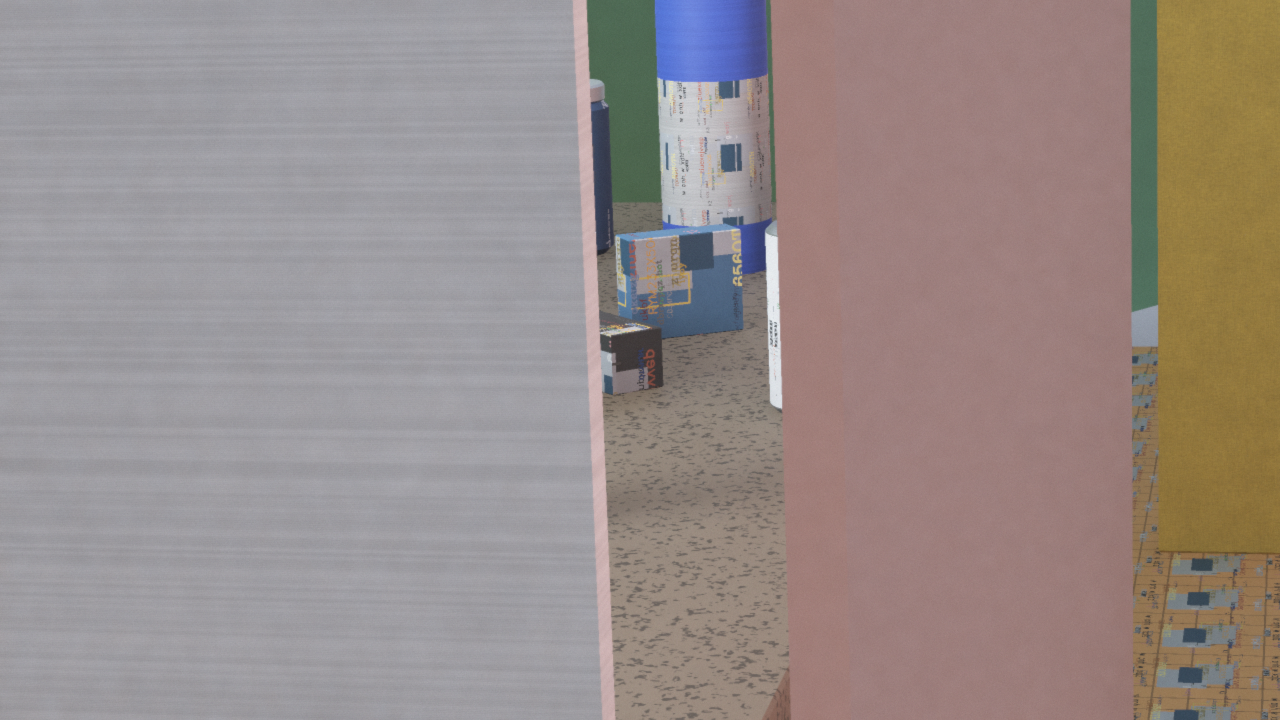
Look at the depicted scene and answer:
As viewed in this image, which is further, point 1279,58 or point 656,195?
point 656,195

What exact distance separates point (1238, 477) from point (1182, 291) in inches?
12.38

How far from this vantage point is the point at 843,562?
3.414 ft

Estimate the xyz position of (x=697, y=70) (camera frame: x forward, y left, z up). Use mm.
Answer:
(2499, -45, 227)

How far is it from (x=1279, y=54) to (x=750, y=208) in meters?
2.591

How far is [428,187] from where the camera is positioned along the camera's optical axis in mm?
1041

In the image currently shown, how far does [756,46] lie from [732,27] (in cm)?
2.9

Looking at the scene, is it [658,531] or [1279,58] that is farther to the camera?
[1279,58]

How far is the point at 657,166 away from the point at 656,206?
9.934 ft

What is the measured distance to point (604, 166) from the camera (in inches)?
103.44

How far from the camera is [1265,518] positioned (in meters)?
5.093

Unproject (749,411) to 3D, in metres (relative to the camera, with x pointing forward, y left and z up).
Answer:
(2.070, -0.071, -0.033)

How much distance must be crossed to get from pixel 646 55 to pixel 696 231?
3562mm

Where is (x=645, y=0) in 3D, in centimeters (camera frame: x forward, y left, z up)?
(581.7, -1.0, 65.5)

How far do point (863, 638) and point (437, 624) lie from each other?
144 millimetres

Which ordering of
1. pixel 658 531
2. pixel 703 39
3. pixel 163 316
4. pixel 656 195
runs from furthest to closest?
pixel 656 195
pixel 703 39
pixel 658 531
pixel 163 316

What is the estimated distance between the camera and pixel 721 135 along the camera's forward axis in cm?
250.8

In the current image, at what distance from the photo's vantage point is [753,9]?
2502 mm

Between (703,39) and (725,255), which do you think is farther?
(703,39)

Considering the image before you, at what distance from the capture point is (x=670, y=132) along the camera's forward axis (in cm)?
252.5

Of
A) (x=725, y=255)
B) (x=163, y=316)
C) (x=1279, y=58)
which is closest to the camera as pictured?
(x=163, y=316)

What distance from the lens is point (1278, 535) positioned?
5.095 metres

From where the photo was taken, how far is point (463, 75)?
1031mm
